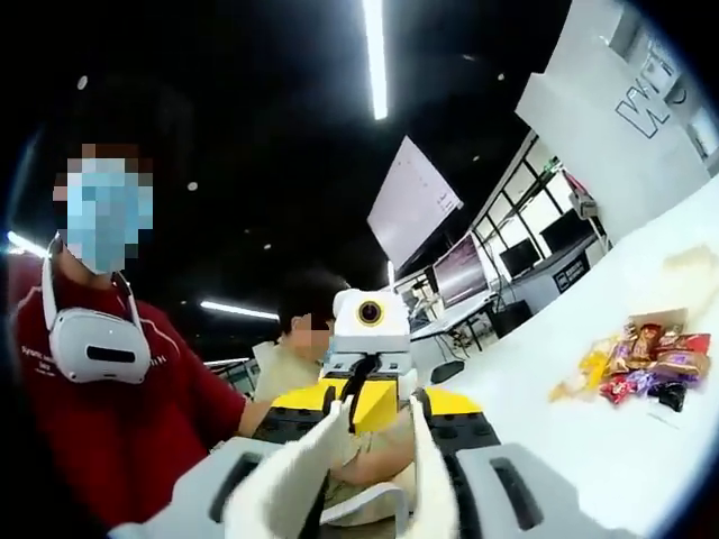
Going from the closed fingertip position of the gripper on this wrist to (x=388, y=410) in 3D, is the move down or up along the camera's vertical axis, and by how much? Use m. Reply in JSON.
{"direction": "down", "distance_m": 0.023}

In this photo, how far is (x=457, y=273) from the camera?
934 mm

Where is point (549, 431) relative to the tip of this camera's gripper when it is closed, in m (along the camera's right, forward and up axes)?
(0.174, 0.032, -0.102)

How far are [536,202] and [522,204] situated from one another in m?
0.346

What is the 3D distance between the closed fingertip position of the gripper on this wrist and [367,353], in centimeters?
10.8

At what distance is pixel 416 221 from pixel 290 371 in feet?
2.352

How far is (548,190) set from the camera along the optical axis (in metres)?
2.830

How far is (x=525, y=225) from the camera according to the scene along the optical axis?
3716 mm

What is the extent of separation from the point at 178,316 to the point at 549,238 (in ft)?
21.444

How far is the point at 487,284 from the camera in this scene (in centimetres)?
76.1

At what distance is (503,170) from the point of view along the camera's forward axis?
3.553 m

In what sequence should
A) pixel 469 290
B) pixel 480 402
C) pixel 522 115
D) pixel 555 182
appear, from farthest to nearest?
pixel 555 182 > pixel 522 115 > pixel 469 290 > pixel 480 402

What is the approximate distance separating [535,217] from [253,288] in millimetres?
5128

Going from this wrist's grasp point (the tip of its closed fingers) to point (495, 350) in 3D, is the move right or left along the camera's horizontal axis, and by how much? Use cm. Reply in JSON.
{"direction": "right", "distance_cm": 32.2}

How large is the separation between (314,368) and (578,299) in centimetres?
78.3

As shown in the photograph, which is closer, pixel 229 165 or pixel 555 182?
pixel 229 165

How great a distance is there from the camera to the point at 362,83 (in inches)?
57.61

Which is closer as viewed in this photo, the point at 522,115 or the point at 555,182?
the point at 522,115

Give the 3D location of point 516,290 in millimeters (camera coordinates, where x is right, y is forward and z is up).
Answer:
(1639, 2390, -91)

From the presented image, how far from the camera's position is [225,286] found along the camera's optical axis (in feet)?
10.858

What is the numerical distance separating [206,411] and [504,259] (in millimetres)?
3111

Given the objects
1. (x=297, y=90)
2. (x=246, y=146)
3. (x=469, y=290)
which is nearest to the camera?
(x=469, y=290)

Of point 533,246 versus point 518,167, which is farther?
point 518,167

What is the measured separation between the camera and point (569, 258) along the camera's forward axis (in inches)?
69.34

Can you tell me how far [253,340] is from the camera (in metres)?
4.898

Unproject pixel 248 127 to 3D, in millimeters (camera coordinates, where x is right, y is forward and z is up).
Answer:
(-1017, 1430, 1262)

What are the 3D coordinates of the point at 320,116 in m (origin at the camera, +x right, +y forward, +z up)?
(-0.459, 1.653, 1.440)
